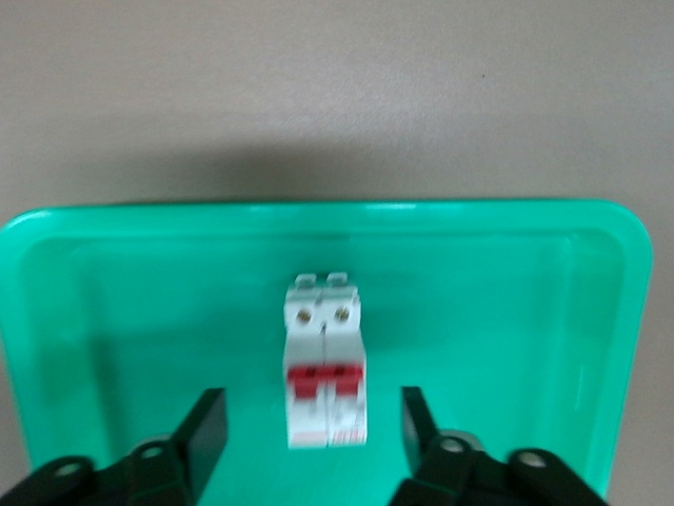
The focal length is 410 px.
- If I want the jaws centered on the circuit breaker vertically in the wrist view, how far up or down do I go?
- 0.013 meters up
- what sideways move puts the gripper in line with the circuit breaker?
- 0.005 meters right
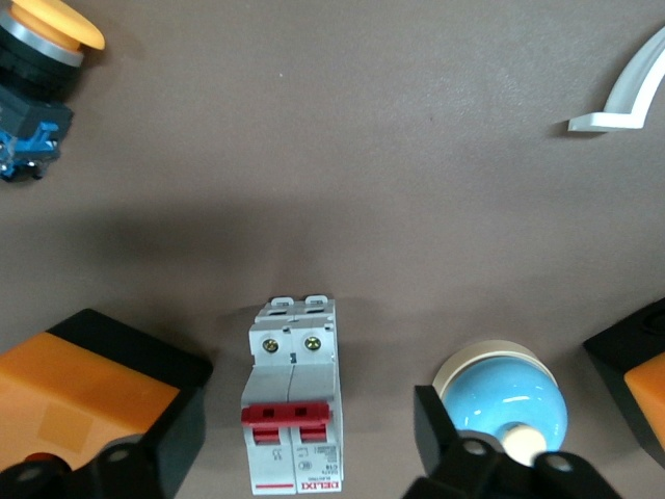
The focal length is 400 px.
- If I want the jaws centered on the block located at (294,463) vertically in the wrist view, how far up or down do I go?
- 0.020 meters down
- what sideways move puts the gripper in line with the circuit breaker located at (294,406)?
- 0.004 meters left
